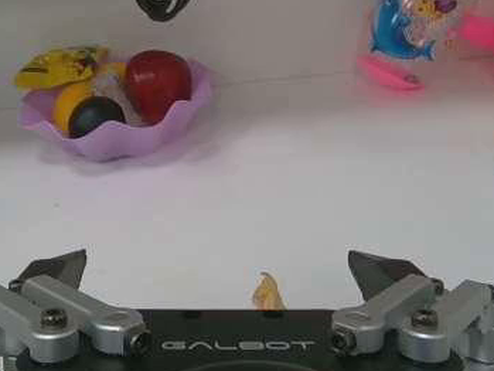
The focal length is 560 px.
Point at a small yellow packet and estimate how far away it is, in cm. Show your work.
Location: (67, 65)
Edges: (16, 76), (104, 58)
Size in pixels = √((104 − 16)² + (76 − 58)²) = 90 px
Physical size ≈ 10.5 cm
Distance from the camera = focal length × physical size / size in pixels = 560 × 10.5 / 90 = 65.3 cm
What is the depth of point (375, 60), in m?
0.631
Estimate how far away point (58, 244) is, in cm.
46.3
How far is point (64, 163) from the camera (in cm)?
58.9
